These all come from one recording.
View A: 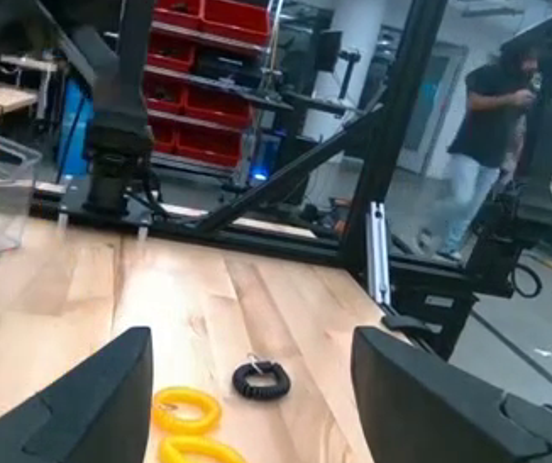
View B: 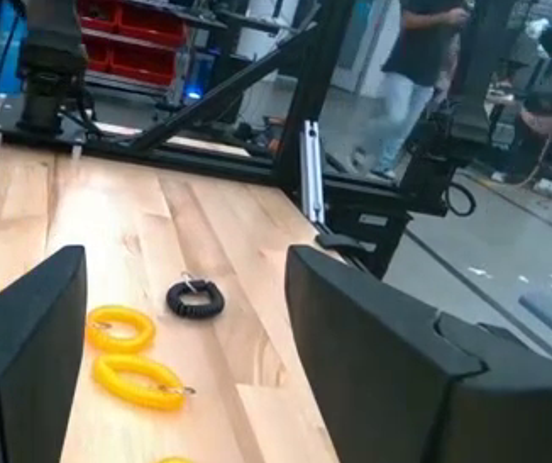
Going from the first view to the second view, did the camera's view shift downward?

Yes

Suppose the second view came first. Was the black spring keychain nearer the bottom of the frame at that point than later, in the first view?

No

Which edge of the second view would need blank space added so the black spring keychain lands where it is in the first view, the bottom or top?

Top

